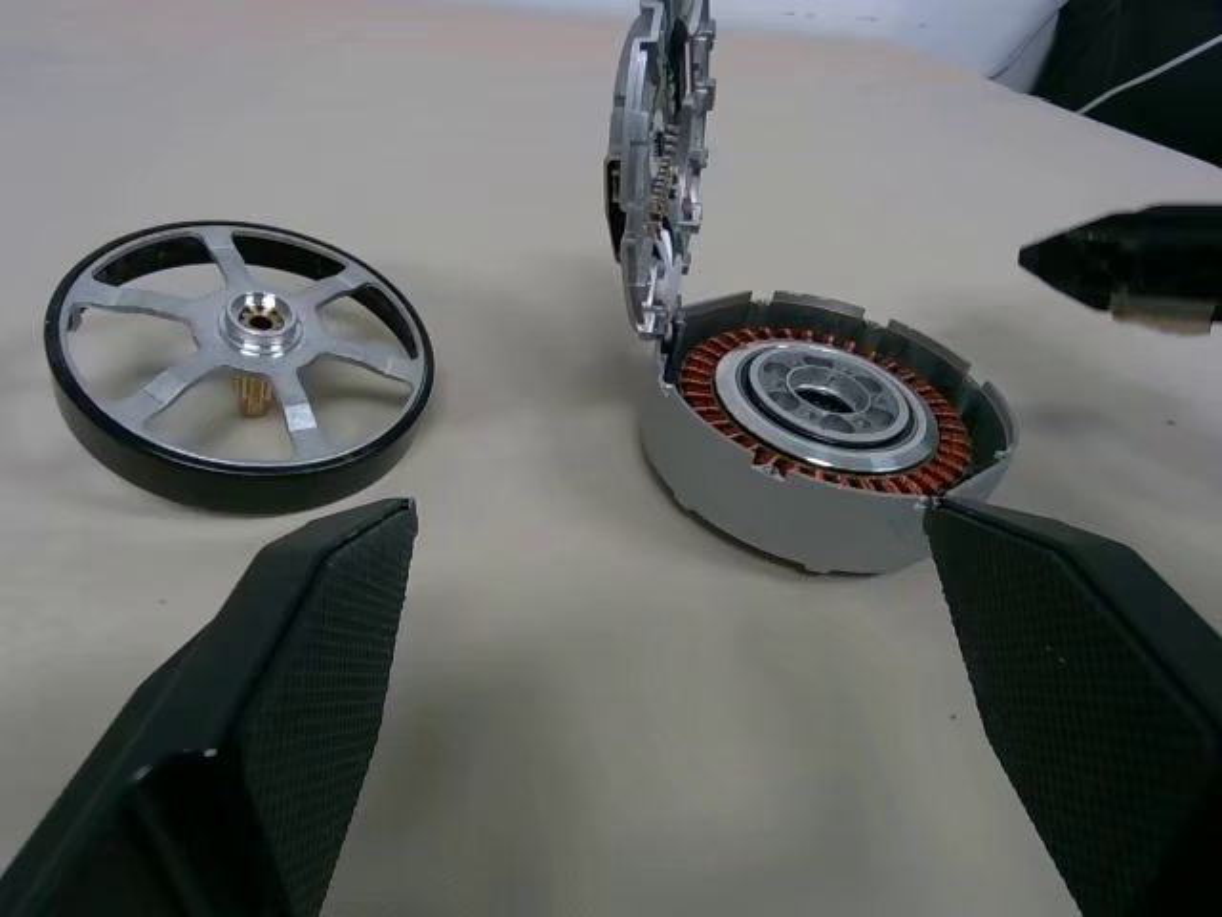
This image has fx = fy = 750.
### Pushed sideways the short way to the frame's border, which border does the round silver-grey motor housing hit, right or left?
right

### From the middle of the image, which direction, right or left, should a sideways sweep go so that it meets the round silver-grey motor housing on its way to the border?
right

